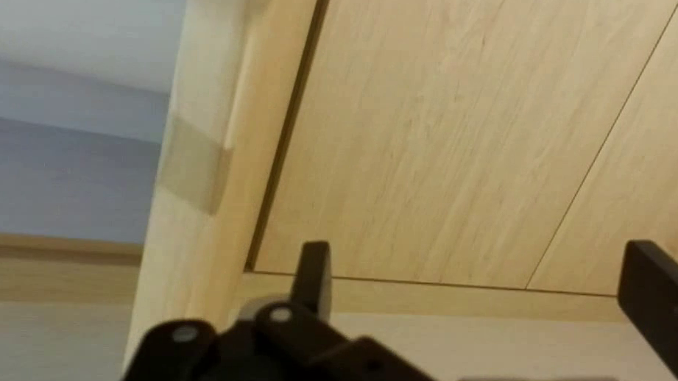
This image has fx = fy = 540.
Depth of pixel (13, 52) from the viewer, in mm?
599
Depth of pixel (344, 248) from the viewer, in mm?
643
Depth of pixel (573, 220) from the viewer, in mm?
733
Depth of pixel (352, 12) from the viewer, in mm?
506
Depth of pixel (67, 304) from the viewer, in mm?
572
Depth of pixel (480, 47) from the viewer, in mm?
561
